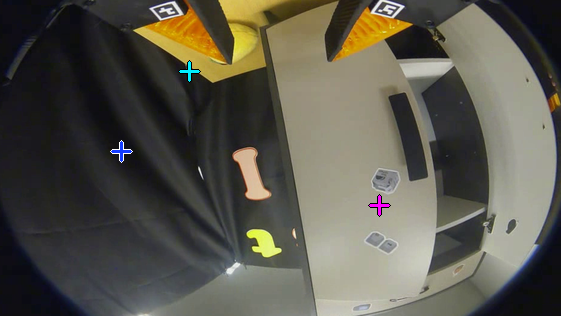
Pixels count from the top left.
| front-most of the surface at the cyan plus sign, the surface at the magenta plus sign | the surface at the magenta plus sign |
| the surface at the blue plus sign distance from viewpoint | 61.2 centimeters |
